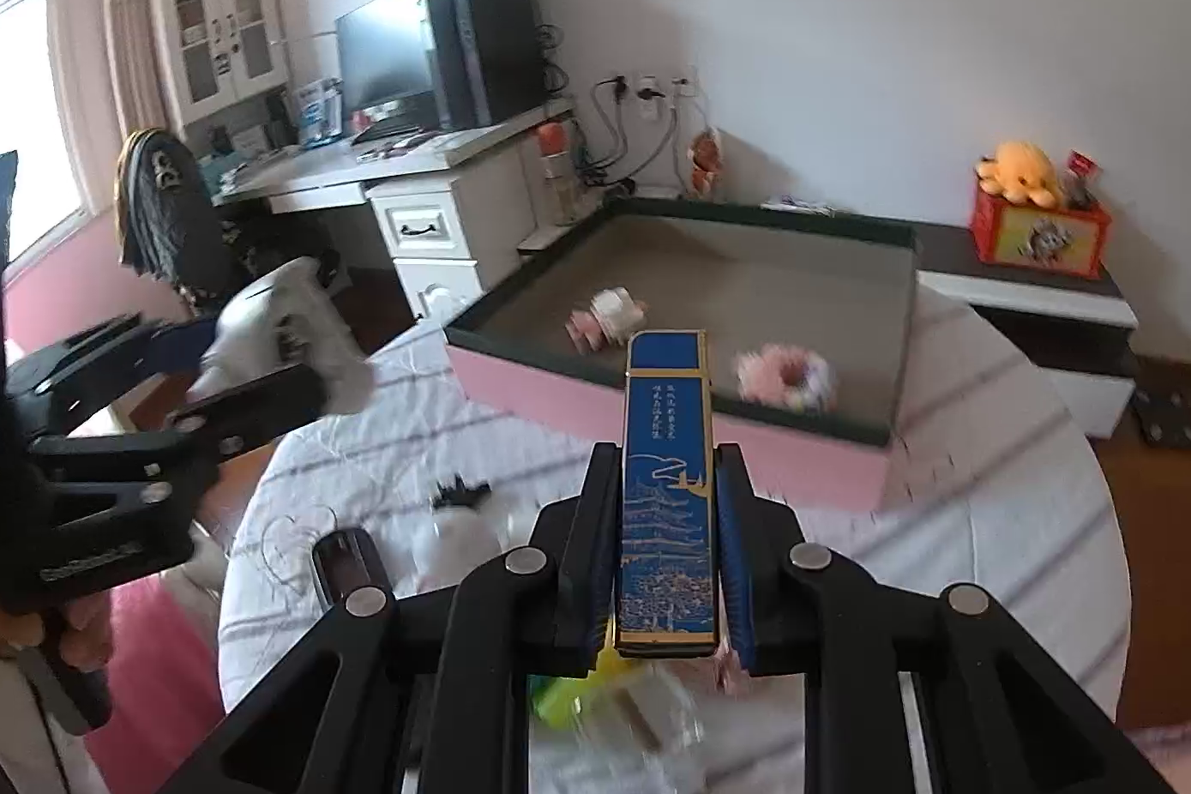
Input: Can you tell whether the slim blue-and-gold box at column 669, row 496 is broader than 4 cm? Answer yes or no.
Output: no
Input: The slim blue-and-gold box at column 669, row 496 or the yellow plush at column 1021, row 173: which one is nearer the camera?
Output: The slim blue-and-gold box is closer to the camera.
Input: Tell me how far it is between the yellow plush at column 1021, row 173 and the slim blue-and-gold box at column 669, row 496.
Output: They're about 117.7 cm apart.
